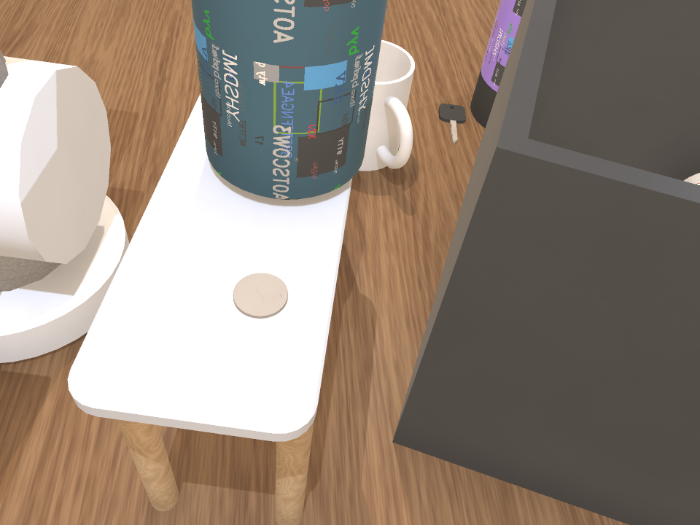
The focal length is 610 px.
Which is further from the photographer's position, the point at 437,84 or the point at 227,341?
the point at 437,84

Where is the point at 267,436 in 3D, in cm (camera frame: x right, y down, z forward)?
(-2.7, 5.7, 19.9)

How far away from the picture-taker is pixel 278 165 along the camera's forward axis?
0.244m

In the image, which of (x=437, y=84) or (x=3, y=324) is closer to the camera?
(x=3, y=324)

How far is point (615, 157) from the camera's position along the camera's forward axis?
1.664ft

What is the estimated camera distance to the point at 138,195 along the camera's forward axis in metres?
0.473

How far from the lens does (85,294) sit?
36.8cm

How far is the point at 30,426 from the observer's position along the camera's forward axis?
0.345m

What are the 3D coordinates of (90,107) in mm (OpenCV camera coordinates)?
(-148, -88, 346)

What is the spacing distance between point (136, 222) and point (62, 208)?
12.6 cm

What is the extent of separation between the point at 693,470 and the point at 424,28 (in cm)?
55.0

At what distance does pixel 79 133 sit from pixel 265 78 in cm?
17.1

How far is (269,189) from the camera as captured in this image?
0.255 meters

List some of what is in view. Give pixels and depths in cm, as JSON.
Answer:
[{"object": "key", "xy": [452, 117], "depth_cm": 57.8}]

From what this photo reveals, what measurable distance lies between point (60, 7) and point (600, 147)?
1.840 ft

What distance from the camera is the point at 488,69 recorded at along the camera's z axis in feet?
1.800

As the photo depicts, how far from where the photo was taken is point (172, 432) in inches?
13.80

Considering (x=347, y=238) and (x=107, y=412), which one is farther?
(x=347, y=238)
